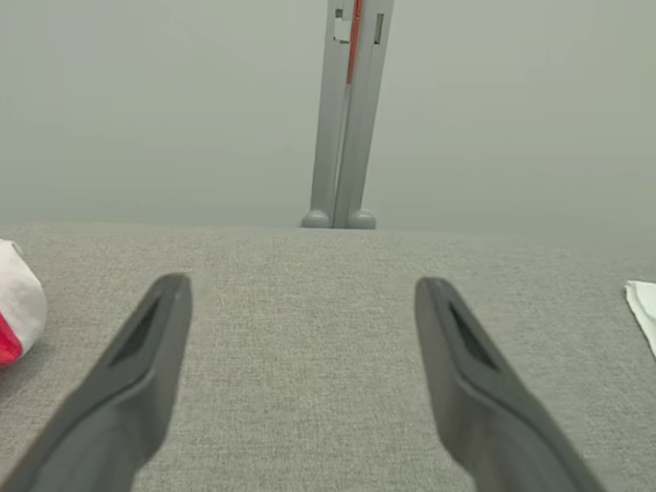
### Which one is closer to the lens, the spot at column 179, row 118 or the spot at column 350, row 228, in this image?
Pretty sure it's the spot at column 179, row 118.

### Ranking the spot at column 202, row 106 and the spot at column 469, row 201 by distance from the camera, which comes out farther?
The spot at column 469, row 201, I'd say.

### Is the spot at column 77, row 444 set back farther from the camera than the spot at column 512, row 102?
no

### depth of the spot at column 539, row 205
About 84 cm.

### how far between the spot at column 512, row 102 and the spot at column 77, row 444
That's roughly 77 cm.

